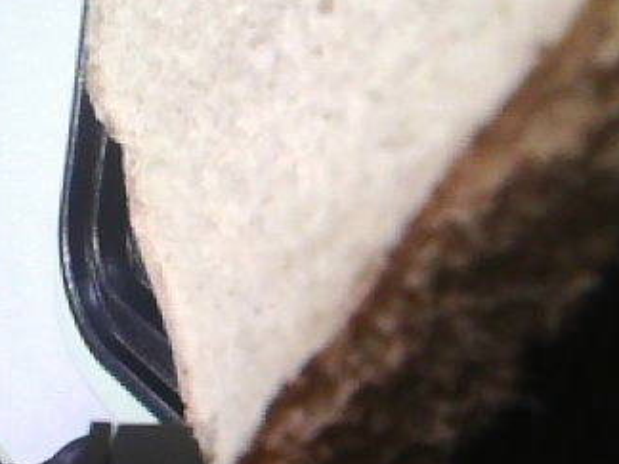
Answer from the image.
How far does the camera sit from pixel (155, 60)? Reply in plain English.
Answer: It's about 13.8 centimeters away.
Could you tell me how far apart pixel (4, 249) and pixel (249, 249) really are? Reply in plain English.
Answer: It comes to 29.6 centimeters.
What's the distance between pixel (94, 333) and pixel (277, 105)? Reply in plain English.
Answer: About 11.1 centimeters.
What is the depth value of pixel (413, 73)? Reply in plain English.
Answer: Maybe 7.9 centimeters.
